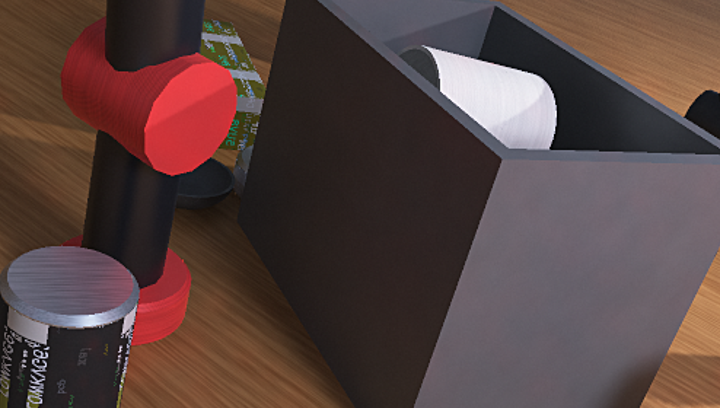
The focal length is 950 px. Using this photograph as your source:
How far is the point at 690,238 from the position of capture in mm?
614

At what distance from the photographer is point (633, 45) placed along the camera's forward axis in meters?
1.771

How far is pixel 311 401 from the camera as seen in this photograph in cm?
63.9

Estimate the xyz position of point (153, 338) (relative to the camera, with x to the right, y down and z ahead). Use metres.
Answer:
(-0.141, 0.092, 0.644)

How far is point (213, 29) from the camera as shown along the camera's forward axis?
1.081m

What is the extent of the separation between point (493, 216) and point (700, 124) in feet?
2.150

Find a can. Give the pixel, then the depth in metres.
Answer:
(59, 359), 0.482 metres

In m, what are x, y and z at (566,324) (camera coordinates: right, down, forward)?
(0.129, 0.076, 0.605)

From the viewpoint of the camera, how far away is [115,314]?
0.489 meters

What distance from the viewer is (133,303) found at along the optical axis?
0.502 meters

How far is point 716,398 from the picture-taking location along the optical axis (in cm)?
77.5

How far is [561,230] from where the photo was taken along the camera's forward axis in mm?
558
